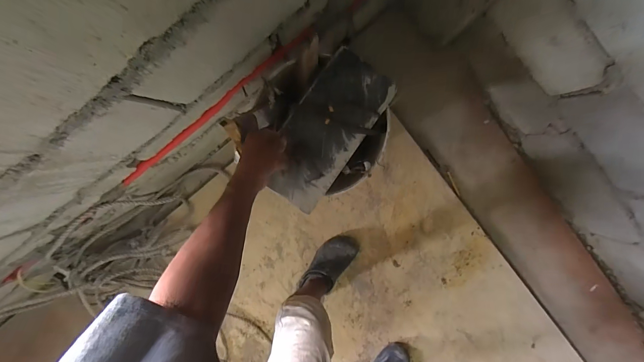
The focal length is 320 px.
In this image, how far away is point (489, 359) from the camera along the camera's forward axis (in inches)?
44.50

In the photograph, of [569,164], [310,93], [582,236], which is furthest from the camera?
[582,236]

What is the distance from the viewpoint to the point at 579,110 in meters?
0.735

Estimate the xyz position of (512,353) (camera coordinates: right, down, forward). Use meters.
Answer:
(0.677, 0.614, 1.122)

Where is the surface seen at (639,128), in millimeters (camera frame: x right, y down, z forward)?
(627, -104, 625)

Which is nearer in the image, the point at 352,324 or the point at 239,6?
the point at 239,6

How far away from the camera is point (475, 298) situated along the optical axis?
1.105 m

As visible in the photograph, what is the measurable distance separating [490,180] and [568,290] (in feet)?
1.621

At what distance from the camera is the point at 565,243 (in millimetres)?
1077

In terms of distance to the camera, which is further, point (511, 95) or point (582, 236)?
point (582, 236)

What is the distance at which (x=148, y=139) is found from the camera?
0.635 metres

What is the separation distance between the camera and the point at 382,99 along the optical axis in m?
0.645

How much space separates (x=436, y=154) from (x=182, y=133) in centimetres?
78.7

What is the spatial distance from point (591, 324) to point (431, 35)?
1122mm

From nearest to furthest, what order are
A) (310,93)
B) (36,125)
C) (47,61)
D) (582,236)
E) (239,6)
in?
(47,61) → (36,125) → (239,6) → (310,93) → (582,236)

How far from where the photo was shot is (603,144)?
0.736 metres

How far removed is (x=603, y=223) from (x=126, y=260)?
4.997 ft

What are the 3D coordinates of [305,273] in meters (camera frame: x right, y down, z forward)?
(-0.057, 0.309, 1.060)

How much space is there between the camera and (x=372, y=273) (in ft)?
3.598

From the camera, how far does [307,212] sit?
2.253ft

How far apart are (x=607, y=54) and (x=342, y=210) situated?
0.737 meters

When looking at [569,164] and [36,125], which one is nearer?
[36,125]

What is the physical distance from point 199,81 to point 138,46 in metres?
0.192
